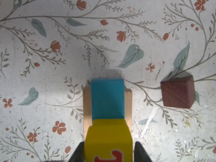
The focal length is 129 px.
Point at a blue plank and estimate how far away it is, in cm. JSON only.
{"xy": [107, 98], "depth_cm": 11.3}
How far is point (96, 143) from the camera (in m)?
0.08
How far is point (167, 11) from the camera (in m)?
0.15
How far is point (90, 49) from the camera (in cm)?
15.1
